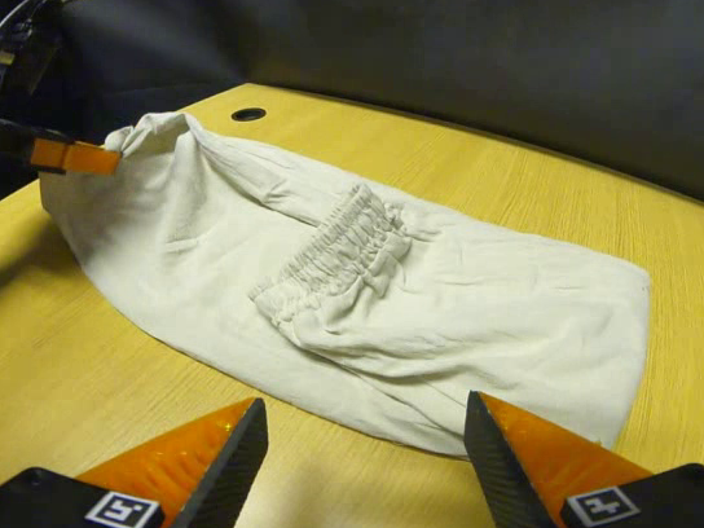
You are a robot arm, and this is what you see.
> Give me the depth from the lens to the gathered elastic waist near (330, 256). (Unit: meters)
0.317 m
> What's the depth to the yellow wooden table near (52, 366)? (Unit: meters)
0.294 m
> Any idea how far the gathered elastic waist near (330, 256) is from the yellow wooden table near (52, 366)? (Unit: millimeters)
281 mm
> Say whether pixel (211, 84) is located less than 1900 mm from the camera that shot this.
Yep
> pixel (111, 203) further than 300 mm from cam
Yep
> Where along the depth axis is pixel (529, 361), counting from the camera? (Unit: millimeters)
238 mm
